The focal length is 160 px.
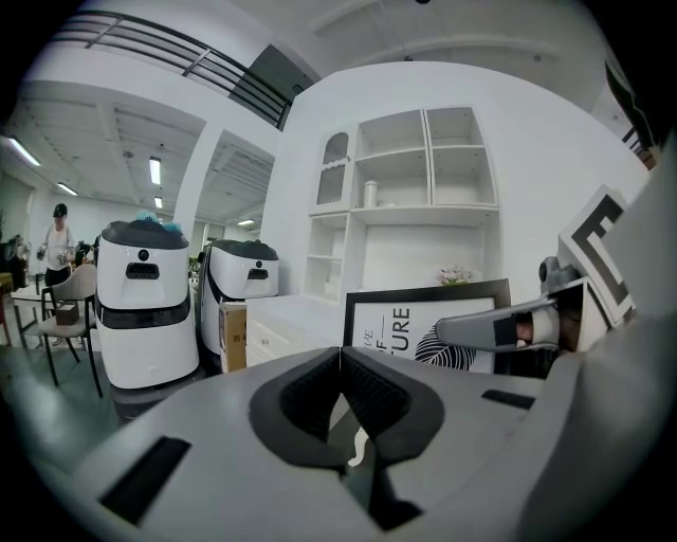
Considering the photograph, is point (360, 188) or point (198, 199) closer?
point (360, 188)

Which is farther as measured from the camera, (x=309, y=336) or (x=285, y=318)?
(x=285, y=318)

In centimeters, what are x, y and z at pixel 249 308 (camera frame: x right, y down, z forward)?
(-40.3, 17.3, 66.6)

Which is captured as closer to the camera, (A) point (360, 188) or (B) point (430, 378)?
(B) point (430, 378)

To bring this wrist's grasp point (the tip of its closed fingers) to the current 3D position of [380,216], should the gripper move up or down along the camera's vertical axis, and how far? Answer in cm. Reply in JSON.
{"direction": "up", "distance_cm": 34.2}

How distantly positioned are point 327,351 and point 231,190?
4347 mm

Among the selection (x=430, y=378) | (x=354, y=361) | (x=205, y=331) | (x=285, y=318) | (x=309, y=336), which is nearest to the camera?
(x=430, y=378)

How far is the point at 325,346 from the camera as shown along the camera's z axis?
1.393 ft

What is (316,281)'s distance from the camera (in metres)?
1.054

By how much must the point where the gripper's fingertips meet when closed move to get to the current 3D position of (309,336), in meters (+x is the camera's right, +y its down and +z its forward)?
(-0.093, 0.145, 0.349)

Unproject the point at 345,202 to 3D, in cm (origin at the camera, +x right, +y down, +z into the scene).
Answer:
(4.3, -36.2, 80.8)

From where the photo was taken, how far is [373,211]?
751 mm

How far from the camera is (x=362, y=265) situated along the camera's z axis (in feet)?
3.283

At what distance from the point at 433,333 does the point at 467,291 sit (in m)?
0.053

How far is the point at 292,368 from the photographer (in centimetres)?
7.7

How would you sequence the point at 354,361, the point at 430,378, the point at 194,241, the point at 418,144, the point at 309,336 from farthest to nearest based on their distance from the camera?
the point at 194,241 > the point at 418,144 > the point at 309,336 > the point at 354,361 > the point at 430,378

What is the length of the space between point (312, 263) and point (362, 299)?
80.9 centimetres

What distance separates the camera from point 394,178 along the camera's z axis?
89.5 centimetres

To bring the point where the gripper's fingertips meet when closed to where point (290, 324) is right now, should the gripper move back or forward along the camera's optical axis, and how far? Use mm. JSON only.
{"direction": "forward", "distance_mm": 397}

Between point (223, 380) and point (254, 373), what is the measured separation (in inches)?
0.63

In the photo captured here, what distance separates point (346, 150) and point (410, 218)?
0.560 meters

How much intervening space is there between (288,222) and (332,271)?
2.477 ft

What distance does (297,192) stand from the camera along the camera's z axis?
1.465 meters

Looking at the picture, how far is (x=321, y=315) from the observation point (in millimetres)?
619

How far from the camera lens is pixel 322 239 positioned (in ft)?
3.466

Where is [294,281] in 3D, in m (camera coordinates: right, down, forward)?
(-0.385, 0.093, 1.407)

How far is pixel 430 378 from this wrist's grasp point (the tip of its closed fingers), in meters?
0.060
